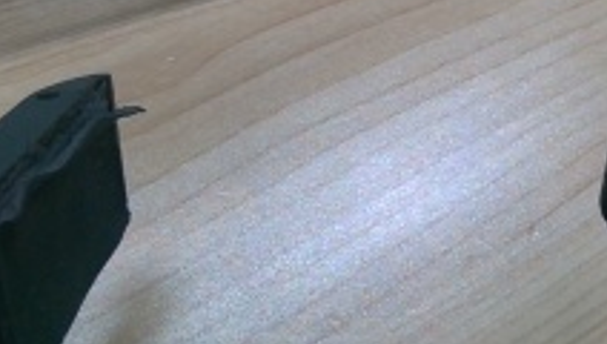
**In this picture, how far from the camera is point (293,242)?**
Depth: 5.2 in.

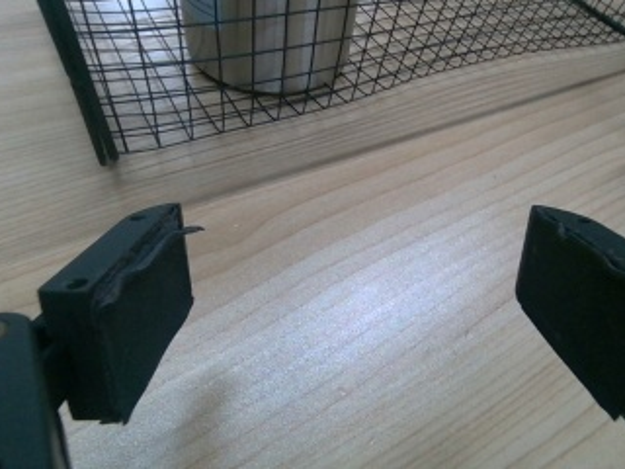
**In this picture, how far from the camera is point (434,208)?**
Depth: 7.1 in.

